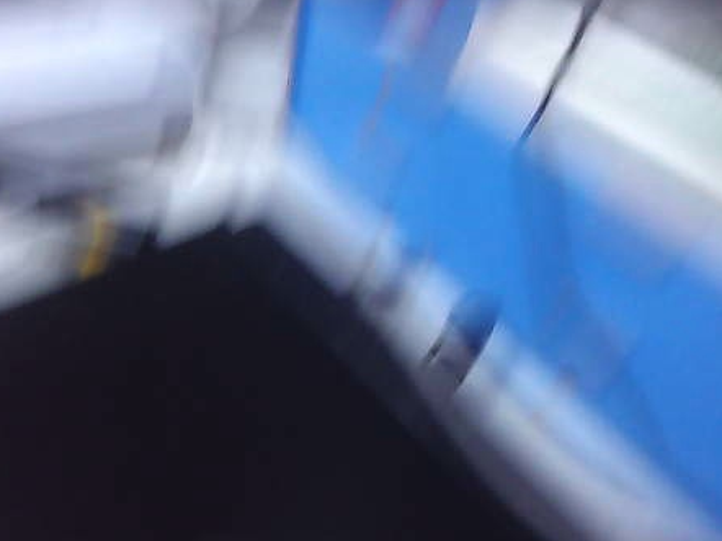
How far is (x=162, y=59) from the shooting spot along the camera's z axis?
0.548 meters

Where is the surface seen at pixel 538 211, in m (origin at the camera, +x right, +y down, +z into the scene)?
(0.076, -0.025, 0.320)

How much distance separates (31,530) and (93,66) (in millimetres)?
364

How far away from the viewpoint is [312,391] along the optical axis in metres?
0.323

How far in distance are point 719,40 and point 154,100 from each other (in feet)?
1.140

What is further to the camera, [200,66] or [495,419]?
[200,66]

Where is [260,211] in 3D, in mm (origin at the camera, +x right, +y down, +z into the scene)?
(-57, -33, 420)

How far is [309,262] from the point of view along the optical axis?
0.389 m

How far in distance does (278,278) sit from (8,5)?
0.377 m

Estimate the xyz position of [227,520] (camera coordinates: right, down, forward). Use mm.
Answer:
(-49, 91, 272)

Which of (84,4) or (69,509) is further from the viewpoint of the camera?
(84,4)

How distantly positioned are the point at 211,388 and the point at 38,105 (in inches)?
10.56

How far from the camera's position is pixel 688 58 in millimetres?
335

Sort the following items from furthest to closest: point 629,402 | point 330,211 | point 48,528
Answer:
point 330,211 → point 629,402 → point 48,528

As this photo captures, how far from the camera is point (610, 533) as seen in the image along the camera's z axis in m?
0.298

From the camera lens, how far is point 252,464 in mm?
291

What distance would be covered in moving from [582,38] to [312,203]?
0.172 meters

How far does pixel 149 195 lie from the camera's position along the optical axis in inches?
16.74

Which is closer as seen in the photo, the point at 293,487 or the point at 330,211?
the point at 293,487

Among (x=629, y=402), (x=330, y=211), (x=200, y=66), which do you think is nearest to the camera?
(x=629, y=402)

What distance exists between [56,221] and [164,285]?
84 millimetres

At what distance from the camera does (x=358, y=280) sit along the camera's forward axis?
39.1 centimetres

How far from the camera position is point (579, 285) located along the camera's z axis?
0.314 meters
